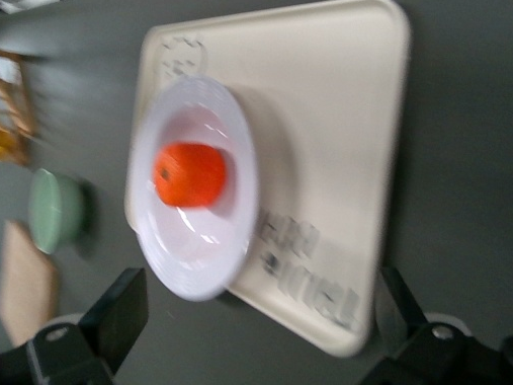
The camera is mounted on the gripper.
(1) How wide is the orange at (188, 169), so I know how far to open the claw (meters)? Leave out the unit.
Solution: 0.070
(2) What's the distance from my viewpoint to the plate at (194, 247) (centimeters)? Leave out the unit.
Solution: 40.9
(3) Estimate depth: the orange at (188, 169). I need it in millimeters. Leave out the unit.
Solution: 364
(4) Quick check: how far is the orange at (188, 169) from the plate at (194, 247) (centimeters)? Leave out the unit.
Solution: 9.6
